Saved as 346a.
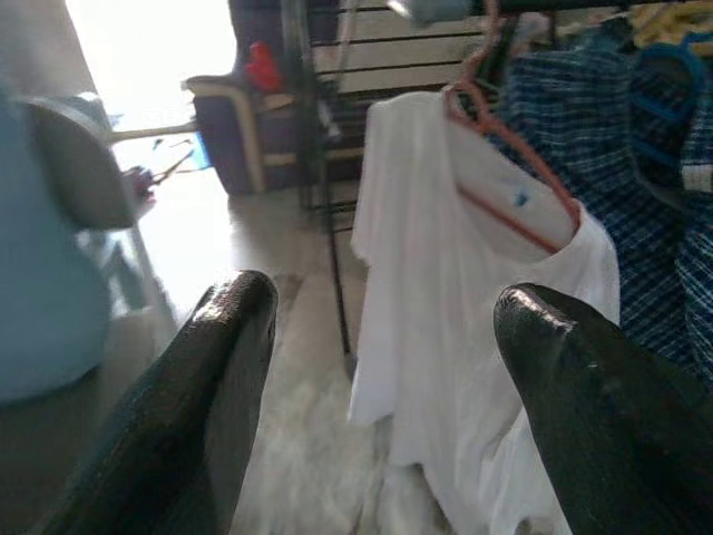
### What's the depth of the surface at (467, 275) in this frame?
517mm

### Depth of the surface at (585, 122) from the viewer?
545mm

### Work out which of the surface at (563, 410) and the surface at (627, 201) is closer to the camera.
The surface at (563, 410)

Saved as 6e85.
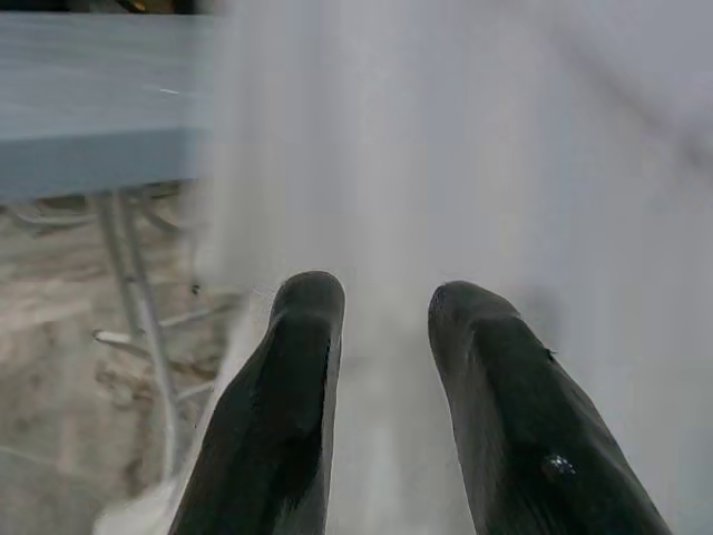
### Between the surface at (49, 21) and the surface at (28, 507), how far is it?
872mm

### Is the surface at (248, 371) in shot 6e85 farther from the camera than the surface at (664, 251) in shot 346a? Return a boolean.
False

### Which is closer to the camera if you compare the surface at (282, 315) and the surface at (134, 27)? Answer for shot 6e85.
The surface at (282, 315)

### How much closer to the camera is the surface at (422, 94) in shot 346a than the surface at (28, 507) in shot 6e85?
323mm

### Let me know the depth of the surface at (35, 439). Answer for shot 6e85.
904mm

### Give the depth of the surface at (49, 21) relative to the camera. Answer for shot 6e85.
800mm

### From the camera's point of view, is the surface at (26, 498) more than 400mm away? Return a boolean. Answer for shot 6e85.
True

